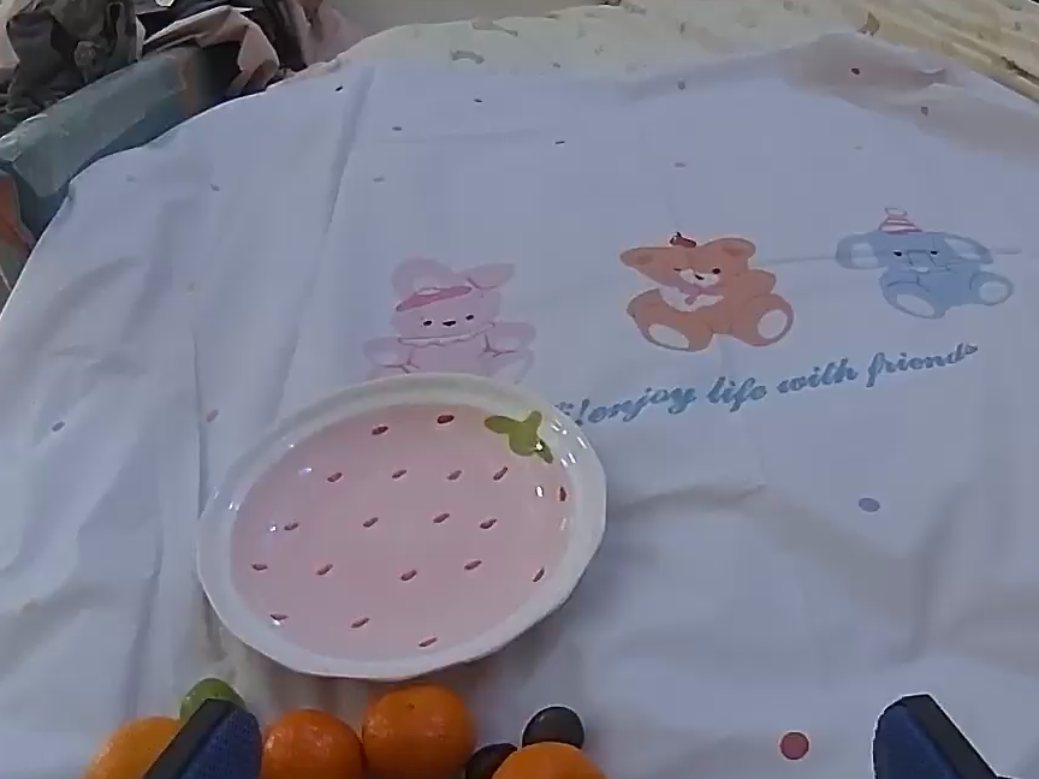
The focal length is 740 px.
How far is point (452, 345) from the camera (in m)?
0.47
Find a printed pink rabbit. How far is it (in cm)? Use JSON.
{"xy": [455, 320], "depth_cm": 48.4}
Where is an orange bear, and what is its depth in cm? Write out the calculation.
Pixel: (702, 287)
Endpoints: (634, 297), (775, 287)
Apparent span = sqrt((775 - 634)^2 + (297 - 287)^2) = 141 px
Actual span: about 9.4 cm
Distance = focal length * actual span / apparent span = 740 * 9.4 / 141 = 49.3 cm
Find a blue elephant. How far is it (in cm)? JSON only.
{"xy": [924, 265], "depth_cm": 46.3}
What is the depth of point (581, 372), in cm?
42.9
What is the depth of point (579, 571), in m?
0.31
